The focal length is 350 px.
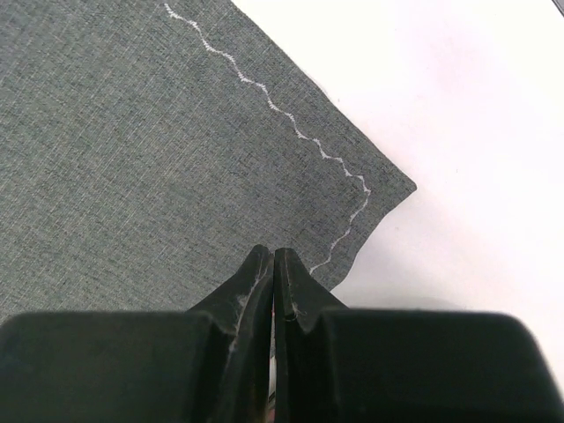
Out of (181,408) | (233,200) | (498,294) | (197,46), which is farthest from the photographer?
(498,294)

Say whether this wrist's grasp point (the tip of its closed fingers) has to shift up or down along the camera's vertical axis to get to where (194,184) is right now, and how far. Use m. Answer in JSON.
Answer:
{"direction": "up", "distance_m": 0.033}

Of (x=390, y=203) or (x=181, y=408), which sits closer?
(x=181, y=408)

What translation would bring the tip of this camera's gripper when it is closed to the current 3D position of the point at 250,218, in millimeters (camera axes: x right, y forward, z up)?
(-15, 64, 12)

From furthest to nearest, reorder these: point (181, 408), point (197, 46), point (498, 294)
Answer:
point (498, 294) → point (197, 46) → point (181, 408)

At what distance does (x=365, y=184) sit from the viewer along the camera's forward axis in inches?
8.67

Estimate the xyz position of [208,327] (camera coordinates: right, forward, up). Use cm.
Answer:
(-0.7, 3.5, -1.2)

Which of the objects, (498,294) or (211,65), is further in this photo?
(498,294)

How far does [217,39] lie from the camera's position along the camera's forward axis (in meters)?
0.18

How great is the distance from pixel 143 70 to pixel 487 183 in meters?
0.23

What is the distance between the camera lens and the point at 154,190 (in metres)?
0.20

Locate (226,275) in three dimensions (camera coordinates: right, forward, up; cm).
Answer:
(-3.5, 22.3, -4.3)

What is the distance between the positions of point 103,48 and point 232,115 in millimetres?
72

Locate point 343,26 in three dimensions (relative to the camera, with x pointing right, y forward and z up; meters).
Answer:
(0.035, 0.190, 0.101)

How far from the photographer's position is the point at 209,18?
17.7 centimetres

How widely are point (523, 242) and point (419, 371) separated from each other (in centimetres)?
28.5

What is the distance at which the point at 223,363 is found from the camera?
0.04 meters

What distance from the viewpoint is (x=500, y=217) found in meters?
0.25

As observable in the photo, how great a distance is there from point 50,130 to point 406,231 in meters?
0.22

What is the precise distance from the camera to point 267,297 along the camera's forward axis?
9.5 centimetres

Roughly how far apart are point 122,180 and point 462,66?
0.21 m

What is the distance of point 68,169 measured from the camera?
0.19 m

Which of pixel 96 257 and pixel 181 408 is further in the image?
pixel 96 257

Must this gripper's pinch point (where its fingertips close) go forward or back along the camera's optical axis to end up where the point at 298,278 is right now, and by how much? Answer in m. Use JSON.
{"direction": "back", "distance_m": 0.048}

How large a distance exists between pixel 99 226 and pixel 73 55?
0.09m

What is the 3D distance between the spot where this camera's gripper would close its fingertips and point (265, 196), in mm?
68

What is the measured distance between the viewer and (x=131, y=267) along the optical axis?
21.1cm
